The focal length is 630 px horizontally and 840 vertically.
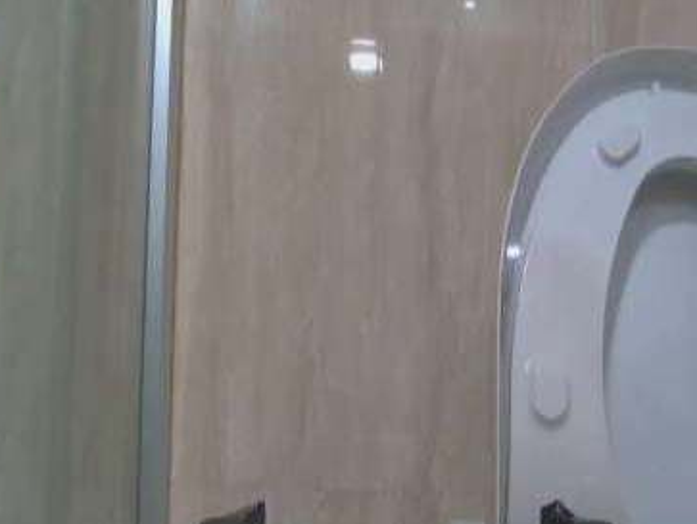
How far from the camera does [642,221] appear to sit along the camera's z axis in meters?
0.62

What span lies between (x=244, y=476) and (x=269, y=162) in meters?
0.35

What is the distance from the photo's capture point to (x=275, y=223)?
0.95 metres

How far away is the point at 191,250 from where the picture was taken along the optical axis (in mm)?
957

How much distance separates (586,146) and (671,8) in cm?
44.0

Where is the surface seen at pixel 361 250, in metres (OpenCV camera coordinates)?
(0.020, -0.011, 0.930)

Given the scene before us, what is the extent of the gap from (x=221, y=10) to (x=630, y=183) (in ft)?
2.14

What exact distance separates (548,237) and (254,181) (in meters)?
0.50

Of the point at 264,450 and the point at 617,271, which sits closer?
the point at 617,271

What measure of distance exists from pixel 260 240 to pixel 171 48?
24.4cm

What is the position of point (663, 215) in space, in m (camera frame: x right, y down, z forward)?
(0.320, -0.035, 0.618)

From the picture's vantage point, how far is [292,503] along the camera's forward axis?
2.915 ft

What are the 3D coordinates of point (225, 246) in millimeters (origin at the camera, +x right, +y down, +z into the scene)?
(-185, -16, 953)

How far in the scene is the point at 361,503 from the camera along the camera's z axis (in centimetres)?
86.1

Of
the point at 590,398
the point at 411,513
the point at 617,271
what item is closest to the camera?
the point at 590,398

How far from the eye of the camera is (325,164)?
0.96m

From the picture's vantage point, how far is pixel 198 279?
95.0 cm

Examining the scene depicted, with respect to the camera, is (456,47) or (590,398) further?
(456,47)

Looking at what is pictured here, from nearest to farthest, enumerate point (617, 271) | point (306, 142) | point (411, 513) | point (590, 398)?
point (590, 398)
point (617, 271)
point (411, 513)
point (306, 142)

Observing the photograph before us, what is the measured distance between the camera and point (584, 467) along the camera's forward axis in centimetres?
50.0

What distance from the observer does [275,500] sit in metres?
0.89

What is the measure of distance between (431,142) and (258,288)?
1.006 feet

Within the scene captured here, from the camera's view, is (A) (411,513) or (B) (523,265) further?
(A) (411,513)
